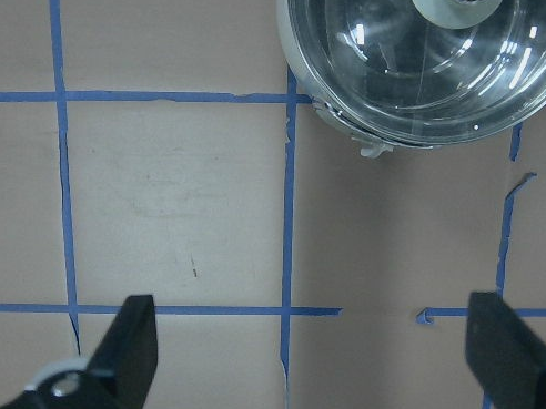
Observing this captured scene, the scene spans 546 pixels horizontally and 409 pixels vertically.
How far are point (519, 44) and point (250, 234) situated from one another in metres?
0.319

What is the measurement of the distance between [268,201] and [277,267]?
0.077 metres

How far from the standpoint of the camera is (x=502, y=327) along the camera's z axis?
0.124 meters

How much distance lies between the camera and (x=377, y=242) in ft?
1.882

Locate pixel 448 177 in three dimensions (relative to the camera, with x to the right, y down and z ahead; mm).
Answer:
(189, -29, 557)

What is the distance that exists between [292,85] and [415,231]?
0.208m

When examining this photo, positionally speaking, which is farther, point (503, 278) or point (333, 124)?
point (503, 278)

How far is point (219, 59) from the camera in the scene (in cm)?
52.4

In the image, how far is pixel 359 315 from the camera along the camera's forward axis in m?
0.595

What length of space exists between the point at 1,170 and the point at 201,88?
230mm

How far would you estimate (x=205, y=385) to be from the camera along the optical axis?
613mm

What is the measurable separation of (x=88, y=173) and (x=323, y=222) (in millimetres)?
258

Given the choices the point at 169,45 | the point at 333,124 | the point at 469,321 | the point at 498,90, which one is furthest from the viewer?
the point at 169,45

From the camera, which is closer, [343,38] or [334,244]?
[343,38]

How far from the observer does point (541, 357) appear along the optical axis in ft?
0.362

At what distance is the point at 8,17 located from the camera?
0.510 meters

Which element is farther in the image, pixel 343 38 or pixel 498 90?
pixel 343 38

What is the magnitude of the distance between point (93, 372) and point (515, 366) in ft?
0.299

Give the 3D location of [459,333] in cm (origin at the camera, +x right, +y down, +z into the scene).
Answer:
(21.4, 14.7, 60.1)

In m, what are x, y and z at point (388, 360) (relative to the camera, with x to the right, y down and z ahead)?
(0.134, 0.180, 0.609)

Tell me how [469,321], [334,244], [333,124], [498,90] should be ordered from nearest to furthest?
[469,321]
[498,90]
[333,124]
[334,244]

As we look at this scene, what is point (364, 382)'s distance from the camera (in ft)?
2.019

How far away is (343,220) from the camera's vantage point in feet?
1.860
